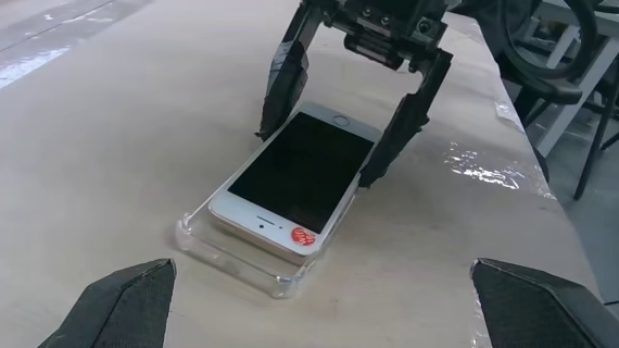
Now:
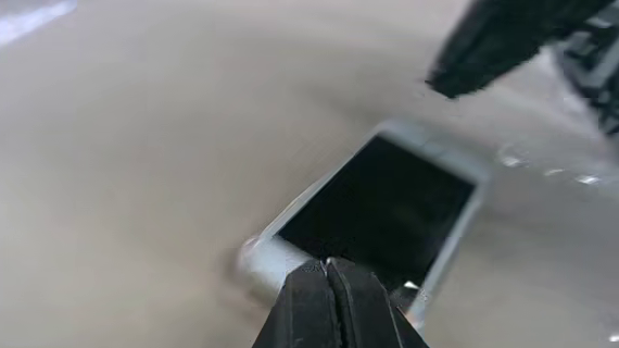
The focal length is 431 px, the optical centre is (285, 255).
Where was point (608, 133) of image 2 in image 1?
[529, 137]
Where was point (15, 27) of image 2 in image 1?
[16, 70]
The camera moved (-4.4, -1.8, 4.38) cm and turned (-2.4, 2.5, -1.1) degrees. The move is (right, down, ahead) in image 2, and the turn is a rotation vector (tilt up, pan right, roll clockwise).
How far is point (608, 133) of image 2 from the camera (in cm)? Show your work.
In image 1: (529, 137)
Lens distortion: small
Corrected for the turn = (529, 137) rotated by (2.4, -2.5, 1.1) degrees = (510, 125)
Parallax in x = 510 - 608 = -98 px
Pixels from centre = 510 - 285 = 225 px
Depth = (focal length × move right - pixels from centre × move ahead) / parallax = (431 × (-4.4) - 225 × 4.38) / (-98) = (-1896.4 - 985.5) / (-98) = -2881.9 / (-98) = 29.4 cm
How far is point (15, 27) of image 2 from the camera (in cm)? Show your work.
In image 1: (16, 70)
Lens distortion: small
Corrected for the turn = (16, 70) rotated by (2.4, -2.5, 1.1) degrees = (-13, 37)
Parallax in x = -13 - 15 = -28 px
Pixels from centre = -13 - 285 = -298 px
Depth = (focal length × move right - pixels from centre × move ahead) / parallax = (431 × (-4.4) - (-298) × 4.38) / (-28) = (-1896.4 - (-1305.24)) / (-28) = -591.16 / (-28) = 21.1 cm
